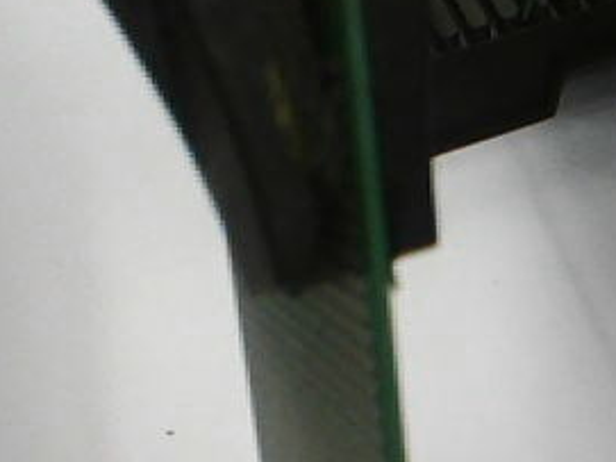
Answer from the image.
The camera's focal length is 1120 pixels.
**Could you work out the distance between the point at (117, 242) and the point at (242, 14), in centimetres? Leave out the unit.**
25.7

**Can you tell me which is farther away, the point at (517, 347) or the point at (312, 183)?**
point at (517, 347)

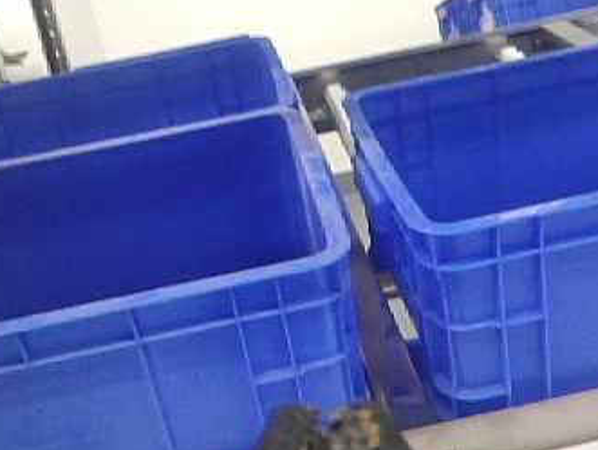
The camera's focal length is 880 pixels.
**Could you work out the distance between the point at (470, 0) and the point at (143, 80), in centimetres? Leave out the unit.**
119.3

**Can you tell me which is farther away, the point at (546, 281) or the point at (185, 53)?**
point at (185, 53)

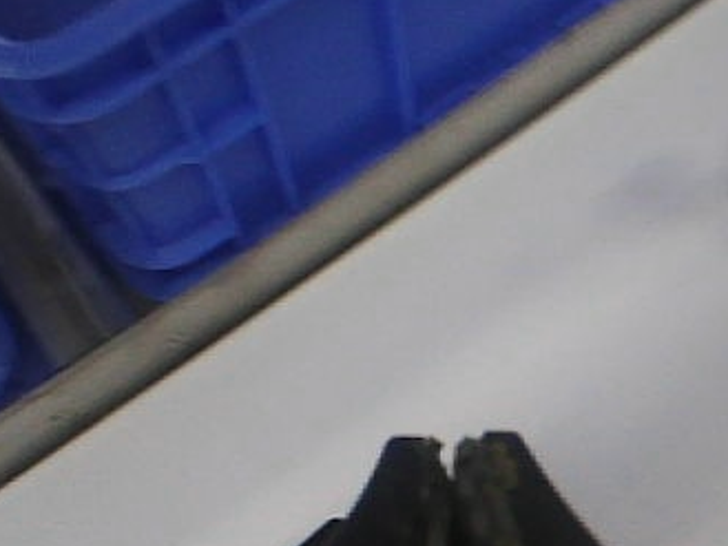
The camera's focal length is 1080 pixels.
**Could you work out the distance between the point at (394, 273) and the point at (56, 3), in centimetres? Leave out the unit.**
22.8

